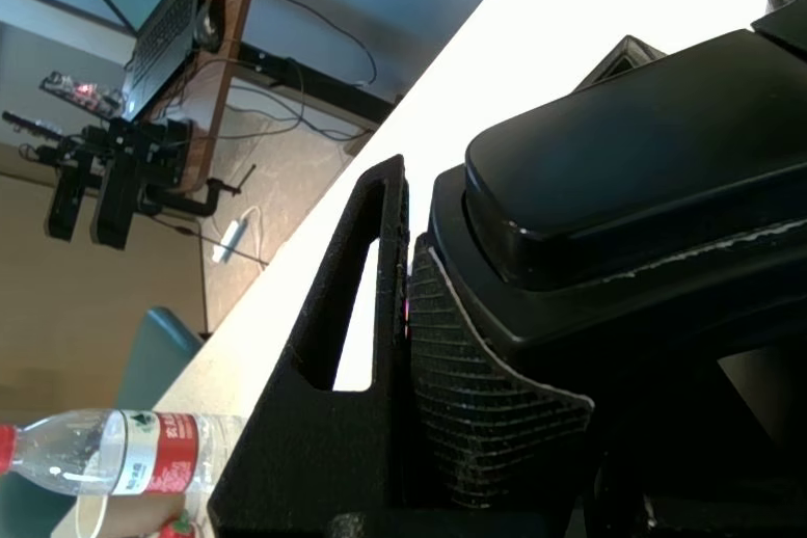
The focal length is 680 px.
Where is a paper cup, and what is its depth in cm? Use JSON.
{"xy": [119, 516], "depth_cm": 60.0}
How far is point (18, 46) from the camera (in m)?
3.708
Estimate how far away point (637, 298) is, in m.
0.065
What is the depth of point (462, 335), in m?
0.073
